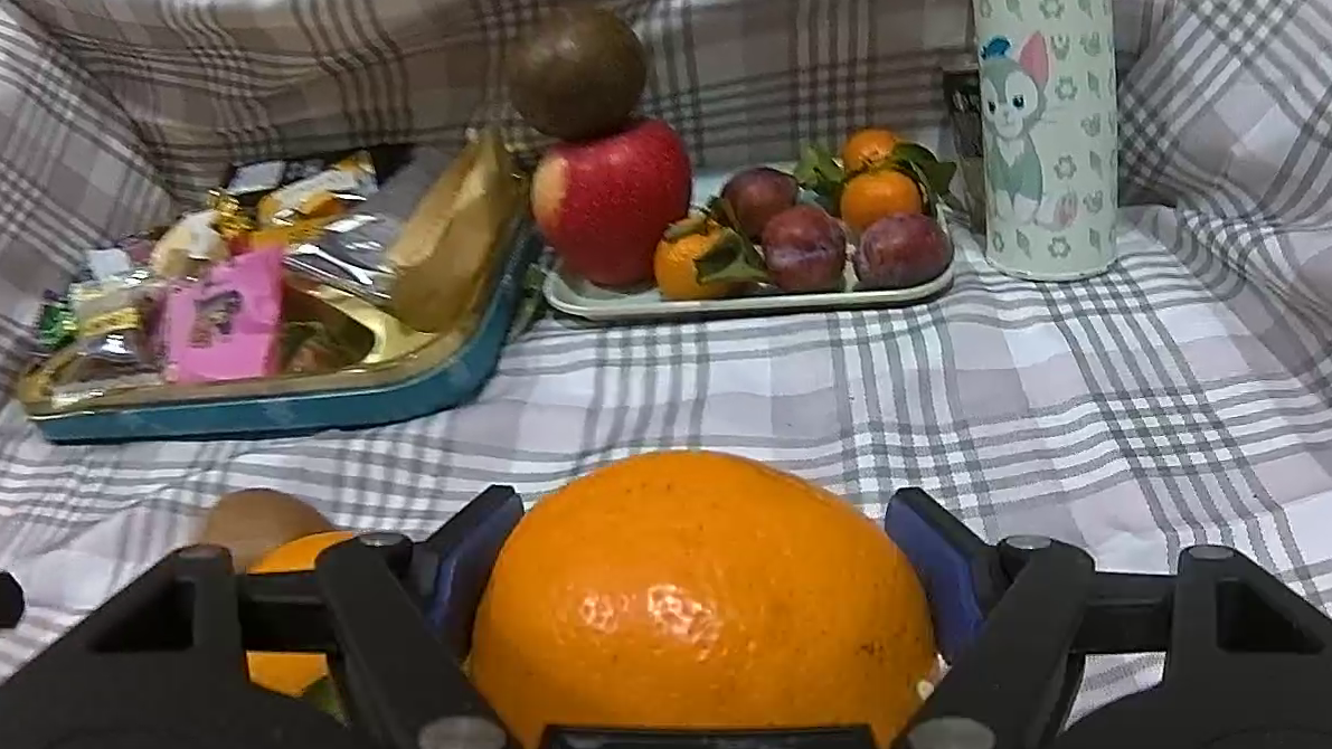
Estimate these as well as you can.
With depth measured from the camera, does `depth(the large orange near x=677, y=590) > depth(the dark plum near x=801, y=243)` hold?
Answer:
no
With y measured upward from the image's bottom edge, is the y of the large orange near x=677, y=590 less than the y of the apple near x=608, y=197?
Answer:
yes
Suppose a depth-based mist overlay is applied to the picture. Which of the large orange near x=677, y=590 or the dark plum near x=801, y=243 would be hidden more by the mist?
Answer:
the dark plum
